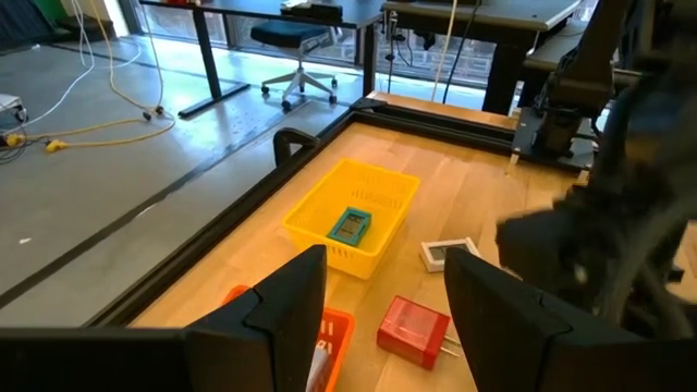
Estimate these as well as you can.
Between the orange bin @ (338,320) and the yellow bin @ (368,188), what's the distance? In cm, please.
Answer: 22.9cm.
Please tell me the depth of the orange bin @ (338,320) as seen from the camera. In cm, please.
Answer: 29.2cm.
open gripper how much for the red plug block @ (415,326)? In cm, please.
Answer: 5.4cm.
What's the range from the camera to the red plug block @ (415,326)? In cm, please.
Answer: 31.9cm.
